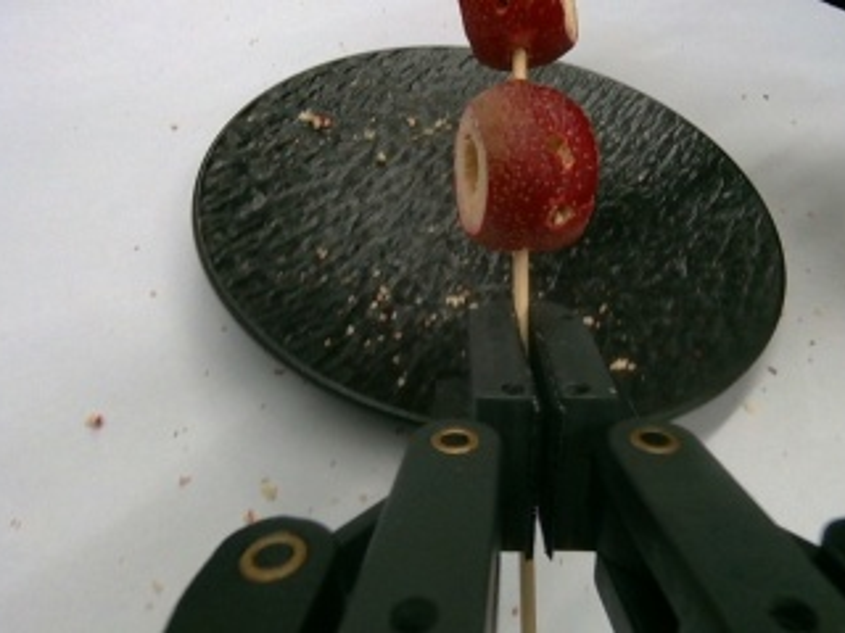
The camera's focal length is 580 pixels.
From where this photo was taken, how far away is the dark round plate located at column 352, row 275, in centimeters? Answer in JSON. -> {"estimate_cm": 18.7}
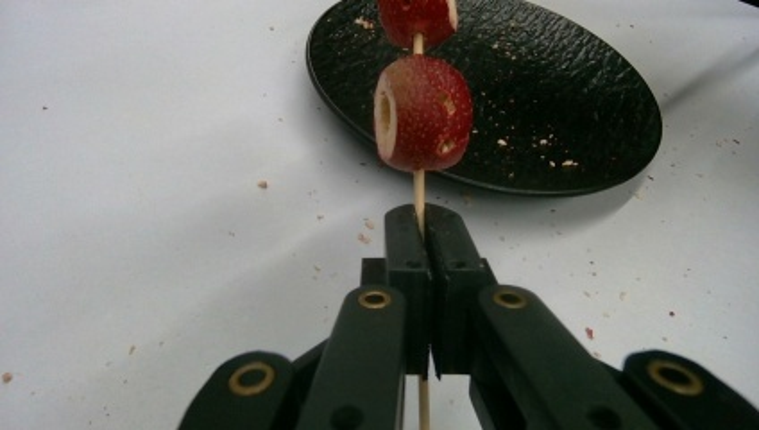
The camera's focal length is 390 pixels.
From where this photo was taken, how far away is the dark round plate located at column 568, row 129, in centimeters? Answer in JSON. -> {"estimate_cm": 22.1}
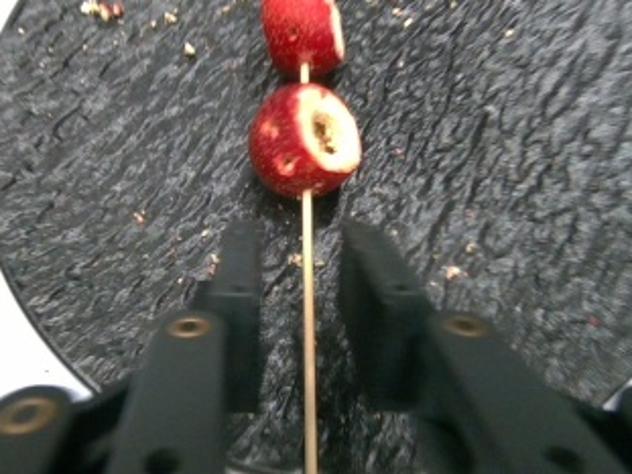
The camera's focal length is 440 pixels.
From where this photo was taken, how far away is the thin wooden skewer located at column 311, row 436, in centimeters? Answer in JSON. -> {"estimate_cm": 10.2}
